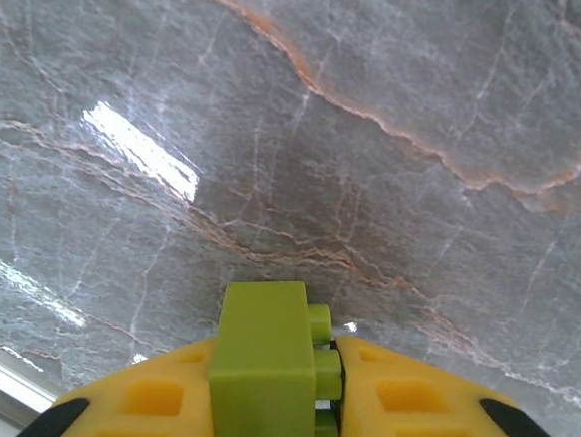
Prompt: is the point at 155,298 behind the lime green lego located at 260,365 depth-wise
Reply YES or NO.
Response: YES.

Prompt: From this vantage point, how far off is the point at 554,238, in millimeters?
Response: 93 mm.

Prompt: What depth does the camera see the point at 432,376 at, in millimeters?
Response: 72 mm.

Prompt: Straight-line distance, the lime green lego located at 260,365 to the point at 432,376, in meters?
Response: 0.031 m.

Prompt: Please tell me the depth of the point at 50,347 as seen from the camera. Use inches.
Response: 4.2 in.

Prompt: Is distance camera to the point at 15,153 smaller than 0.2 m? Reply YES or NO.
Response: YES.

